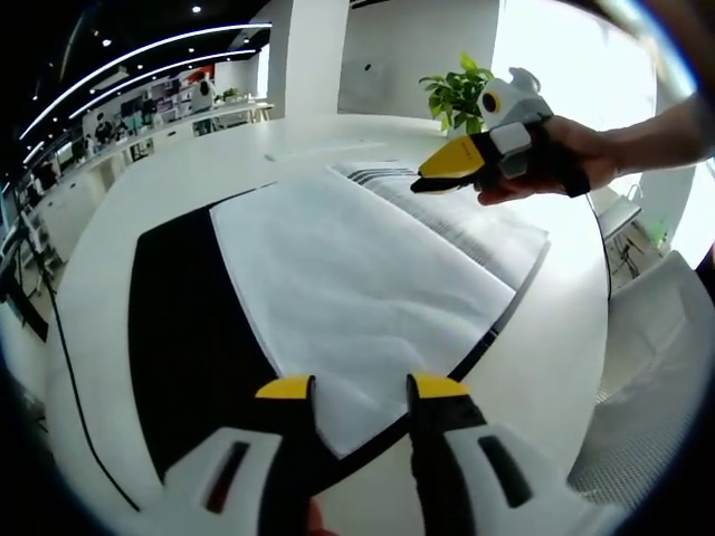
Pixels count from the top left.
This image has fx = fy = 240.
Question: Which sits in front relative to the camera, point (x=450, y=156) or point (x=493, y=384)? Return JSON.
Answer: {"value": "point (x=493, y=384)"}

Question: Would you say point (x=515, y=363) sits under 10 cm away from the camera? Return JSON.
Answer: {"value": false}

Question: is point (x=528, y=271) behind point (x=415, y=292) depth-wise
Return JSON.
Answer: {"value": true}

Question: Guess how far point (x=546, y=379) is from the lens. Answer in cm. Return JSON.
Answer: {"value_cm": 12.4}

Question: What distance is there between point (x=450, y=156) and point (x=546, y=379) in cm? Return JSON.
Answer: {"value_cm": 18.7}

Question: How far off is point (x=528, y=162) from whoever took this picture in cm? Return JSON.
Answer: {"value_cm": 15.2}

